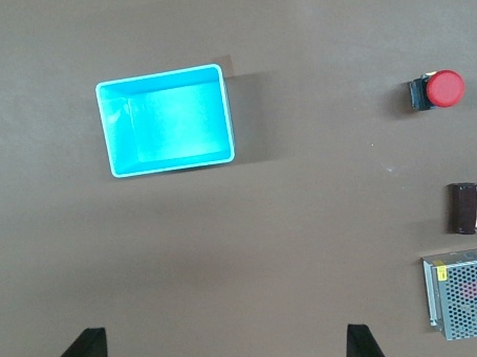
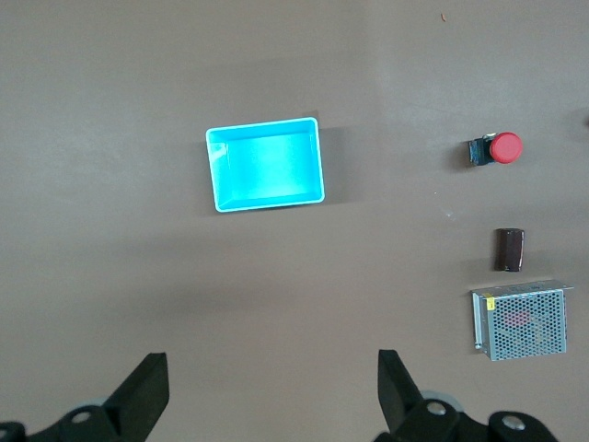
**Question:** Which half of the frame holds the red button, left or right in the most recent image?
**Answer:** right

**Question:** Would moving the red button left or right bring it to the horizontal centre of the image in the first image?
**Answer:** left

